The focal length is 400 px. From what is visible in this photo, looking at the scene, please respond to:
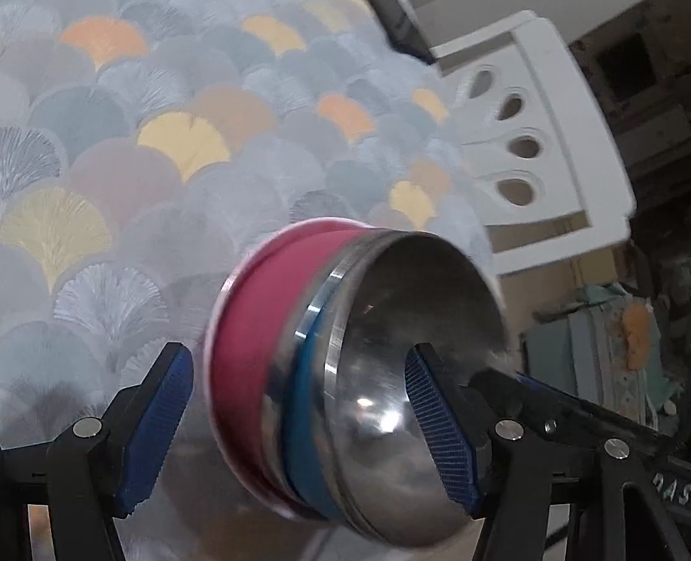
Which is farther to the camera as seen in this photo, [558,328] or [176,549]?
[558,328]

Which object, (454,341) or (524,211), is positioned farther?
(524,211)

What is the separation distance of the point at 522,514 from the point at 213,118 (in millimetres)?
245

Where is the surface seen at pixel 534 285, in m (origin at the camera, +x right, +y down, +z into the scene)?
(1.105, 0.047, 2.133)

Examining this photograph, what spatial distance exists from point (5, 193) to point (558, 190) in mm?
514

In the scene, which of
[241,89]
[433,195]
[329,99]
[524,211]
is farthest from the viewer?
[524,211]

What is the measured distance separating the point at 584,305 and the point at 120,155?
200.4cm

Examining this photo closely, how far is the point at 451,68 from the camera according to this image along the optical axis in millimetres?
528

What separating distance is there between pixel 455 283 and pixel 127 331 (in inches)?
6.06

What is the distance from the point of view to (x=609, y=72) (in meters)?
3.020

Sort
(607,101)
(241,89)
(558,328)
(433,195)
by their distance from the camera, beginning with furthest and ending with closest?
(607,101)
(558,328)
(433,195)
(241,89)

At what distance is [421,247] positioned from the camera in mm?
162

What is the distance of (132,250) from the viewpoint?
174mm

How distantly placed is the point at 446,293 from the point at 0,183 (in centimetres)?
22.2

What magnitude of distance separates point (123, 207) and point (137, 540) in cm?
16.8

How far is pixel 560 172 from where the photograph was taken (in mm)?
421

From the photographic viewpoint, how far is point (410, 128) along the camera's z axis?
1.183 ft

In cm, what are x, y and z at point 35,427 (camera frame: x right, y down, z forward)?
(-13.0, 6.8, 12.4)

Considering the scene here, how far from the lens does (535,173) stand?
0.443 meters

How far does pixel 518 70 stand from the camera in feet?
1.516

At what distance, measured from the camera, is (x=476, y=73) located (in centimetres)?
50.4

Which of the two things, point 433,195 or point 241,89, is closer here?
point 241,89

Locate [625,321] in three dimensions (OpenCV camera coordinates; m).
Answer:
(1.257, 0.206, 1.445)
